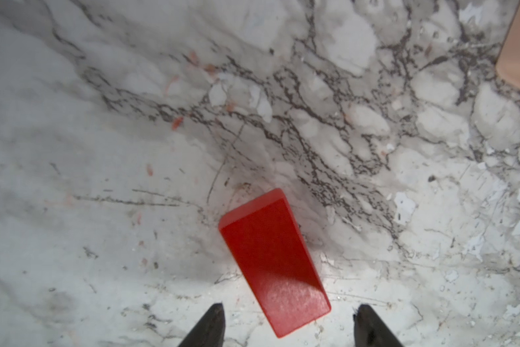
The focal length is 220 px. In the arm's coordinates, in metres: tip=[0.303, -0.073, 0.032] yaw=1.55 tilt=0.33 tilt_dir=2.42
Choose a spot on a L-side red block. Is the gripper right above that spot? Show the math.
L-side red block: at (272, 259)
Spot straight below the gripper: (285, 301)
Offset right in the image ≈ -0.006 m
Offset up in the image ≈ 0.021 m
Image right, in the arm's axes = (cos(yaw), sin(yaw)) = (cos(1.55), sin(1.55)) = (0.021, 1.000)
Image up, in the arm's axes = (-sin(yaw), cos(yaw)) = (-1.000, 0.021)
Move = offset right × image right + offset up × image up = -0.006 × (0.021, 1.000) + 0.021 × (-1.000, 0.021) = (-0.021, -0.006) m
New position = tip + move = (0.303, -0.073) + (-0.021, -0.006) = (0.282, -0.079) m
Length of the move = √((-0.021)² + (-0.006)²) = 0.022 m
Lined up (within 0.02 m)? 0.022 ≥ 0.02, so no
